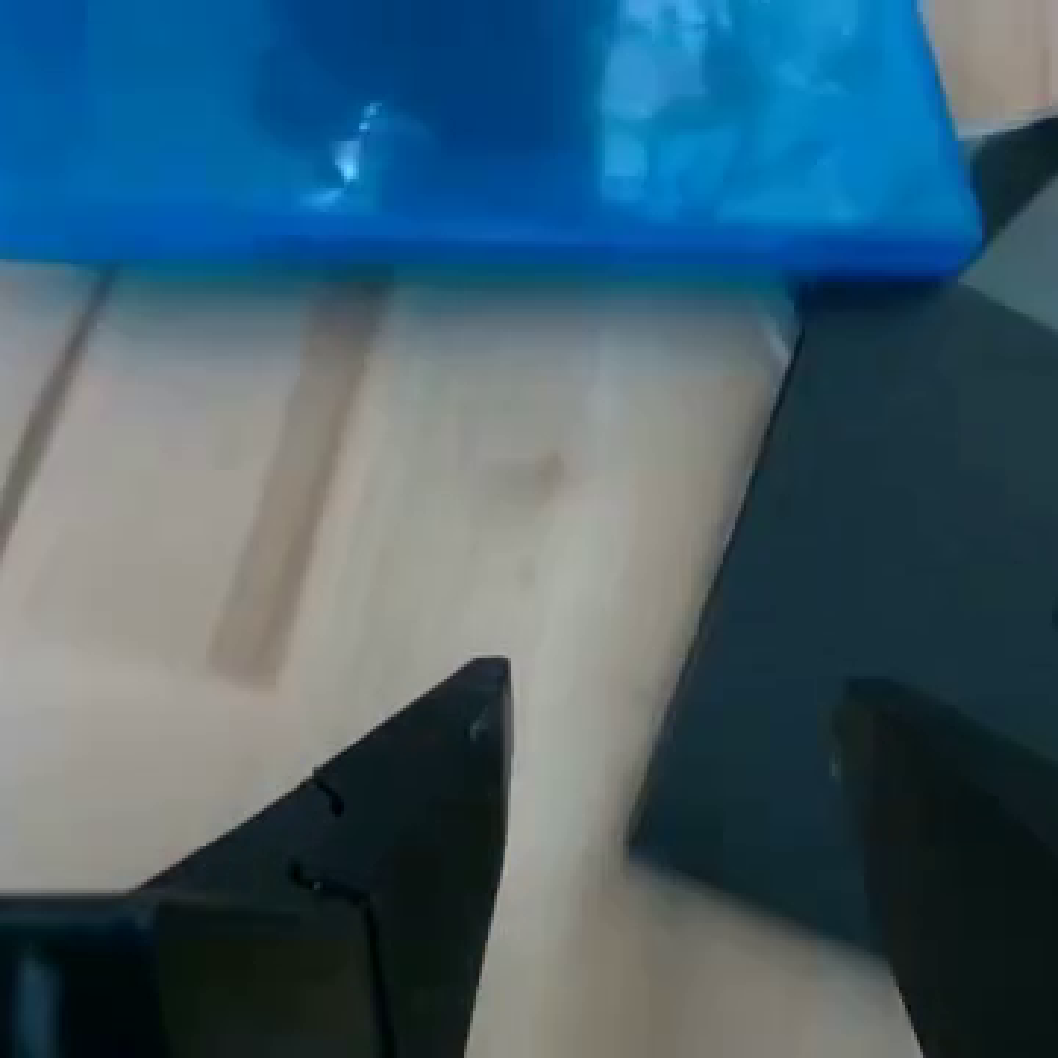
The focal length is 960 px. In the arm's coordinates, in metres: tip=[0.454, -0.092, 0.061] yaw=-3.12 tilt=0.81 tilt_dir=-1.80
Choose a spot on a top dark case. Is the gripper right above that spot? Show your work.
Top dark case: at (1053, 677)
Where the gripper would land: (573, 781)
Gap right in the picture ≈ 0.090 m
Gap up in the picture ≈ 0.021 m
Picture right, in the arm's axes = (cos(yaw), sin(yaw)) = (cos(-3.12), sin(-3.12)) = (-1.000, -0.022)
Picture up, in the arm's axes = (-sin(yaw), cos(yaw)) = (0.022, -1.000)
Move = gap right × picture right + gap up × picture up = 0.090 × (-1.000, -0.022) + 0.021 × (0.022, -1.000) = (-0.090, -0.023) m
Target = tip + move = (0.454, -0.092) + (-0.090, -0.023) = (0.364, -0.115) m
Distance to move = √((-0.090)² + (-0.023)²) = 0.093 m
Lined up (within 0.02 m)? 0.093 ≥ 0.02, so no
